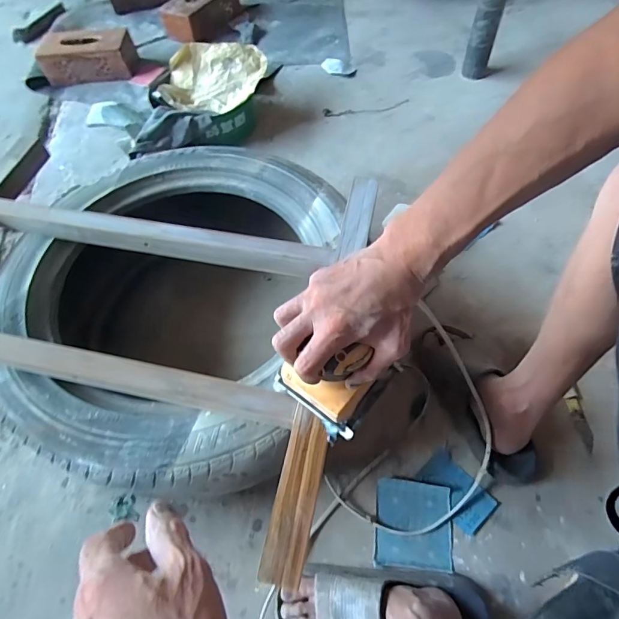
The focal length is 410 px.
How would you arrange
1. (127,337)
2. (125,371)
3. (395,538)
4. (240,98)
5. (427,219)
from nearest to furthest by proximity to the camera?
(427,219) → (125,371) → (395,538) → (127,337) → (240,98)

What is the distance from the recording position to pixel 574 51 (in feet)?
0.873

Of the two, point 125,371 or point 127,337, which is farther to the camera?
point 127,337

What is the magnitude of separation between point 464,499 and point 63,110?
139.7 cm

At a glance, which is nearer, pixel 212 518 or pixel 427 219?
pixel 427 219

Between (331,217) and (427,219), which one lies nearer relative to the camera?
(427,219)

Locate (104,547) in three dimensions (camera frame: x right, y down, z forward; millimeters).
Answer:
(-118, 137, 237)

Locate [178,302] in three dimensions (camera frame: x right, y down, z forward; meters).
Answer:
(-0.268, -0.014, 0.842)

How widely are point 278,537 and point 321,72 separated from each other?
4.056 feet

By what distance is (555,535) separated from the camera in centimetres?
59.8

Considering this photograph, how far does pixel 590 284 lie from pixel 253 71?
3.093 ft

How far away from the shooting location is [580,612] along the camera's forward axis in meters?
0.281

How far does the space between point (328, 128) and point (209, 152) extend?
0.455 metres

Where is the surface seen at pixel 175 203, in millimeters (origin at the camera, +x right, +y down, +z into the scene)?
(-243, -193, 748)

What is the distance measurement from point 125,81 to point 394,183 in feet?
2.878

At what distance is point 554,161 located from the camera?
28.0 centimetres

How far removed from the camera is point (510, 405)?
0.593 m

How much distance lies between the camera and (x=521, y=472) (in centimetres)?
62.5

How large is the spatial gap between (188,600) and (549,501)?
614 mm

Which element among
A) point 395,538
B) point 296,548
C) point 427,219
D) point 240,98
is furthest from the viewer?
point 240,98

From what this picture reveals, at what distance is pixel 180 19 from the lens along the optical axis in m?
1.289

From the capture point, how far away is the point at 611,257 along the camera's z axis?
1.504 ft

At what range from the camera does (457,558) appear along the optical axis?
1.961 feet
